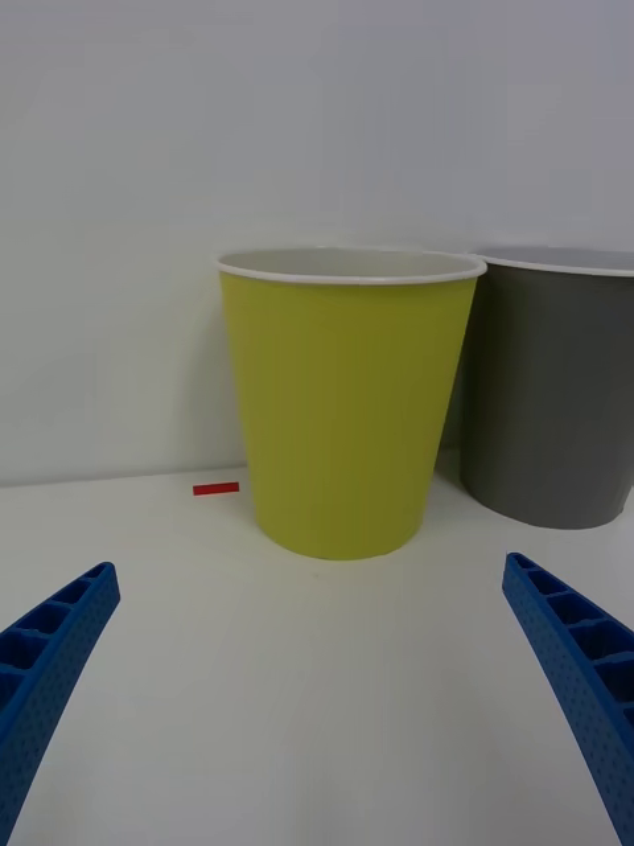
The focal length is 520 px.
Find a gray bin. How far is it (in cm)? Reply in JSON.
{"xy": [548, 410], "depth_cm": 42.0}
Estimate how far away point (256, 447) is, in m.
0.412
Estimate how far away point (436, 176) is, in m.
0.492
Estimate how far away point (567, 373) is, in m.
0.399
